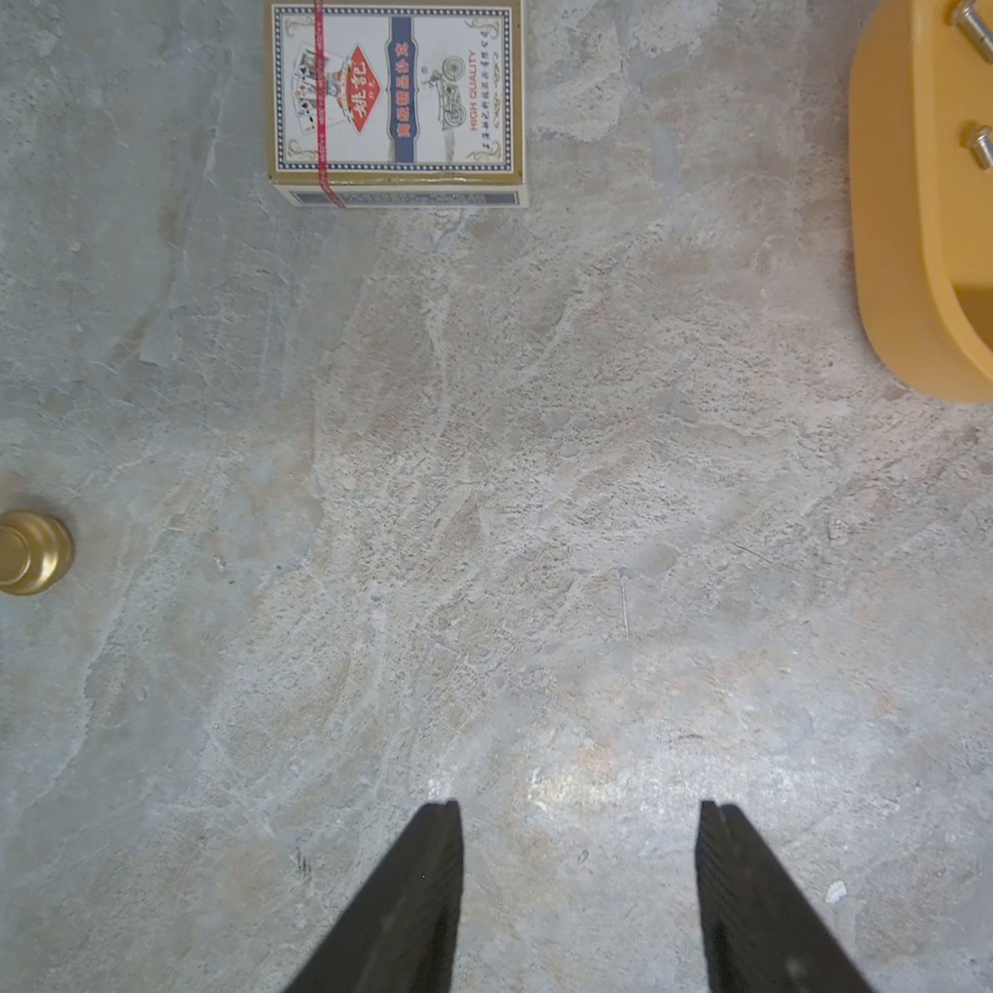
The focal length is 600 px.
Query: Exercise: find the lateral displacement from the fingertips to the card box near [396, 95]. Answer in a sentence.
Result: The side-to-side move that centers the gripper on the card box is 63 millimeters to the left.
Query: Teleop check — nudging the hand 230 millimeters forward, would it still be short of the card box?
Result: No
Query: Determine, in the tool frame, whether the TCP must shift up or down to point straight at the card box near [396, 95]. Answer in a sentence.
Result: In gripper coordinates, pointing straight at the card box near [396, 95] requires the gripper to move up.
